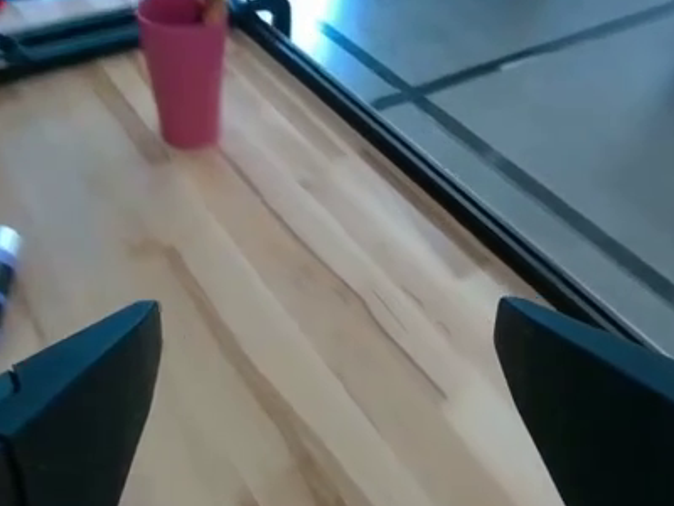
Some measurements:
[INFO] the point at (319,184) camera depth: 51.0 cm
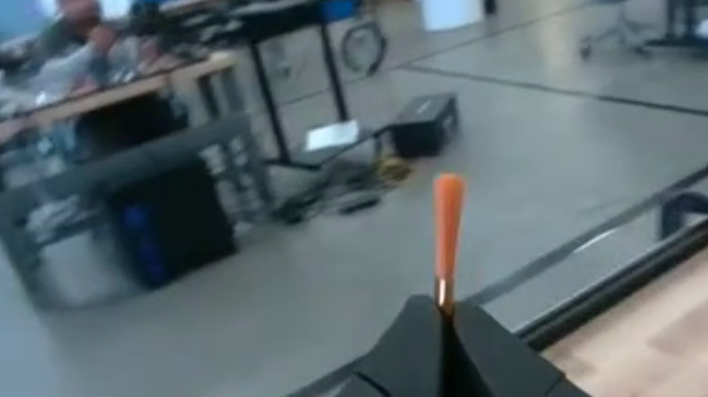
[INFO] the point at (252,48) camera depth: 316.5 cm
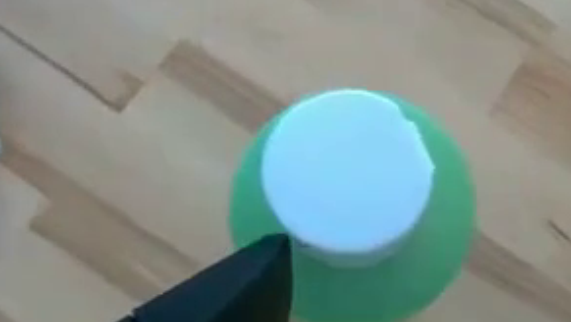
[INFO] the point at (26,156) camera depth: 28.7 cm
